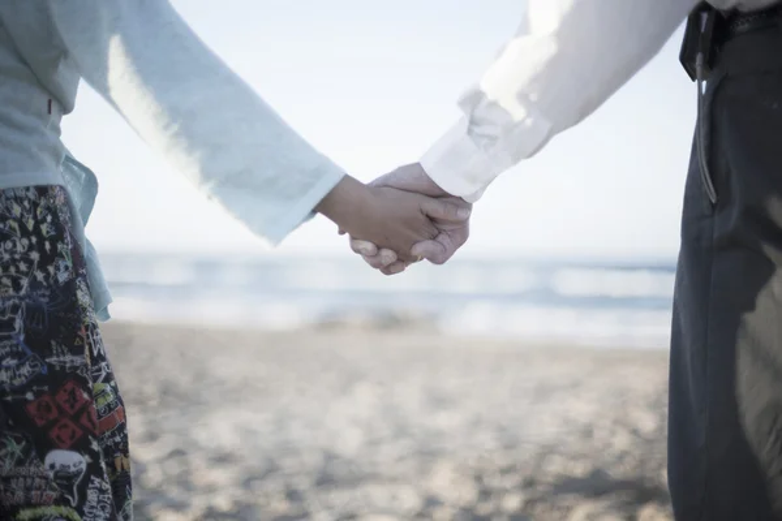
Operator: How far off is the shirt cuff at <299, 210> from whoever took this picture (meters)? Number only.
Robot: 1.29
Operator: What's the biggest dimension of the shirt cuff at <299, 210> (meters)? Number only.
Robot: 0.12
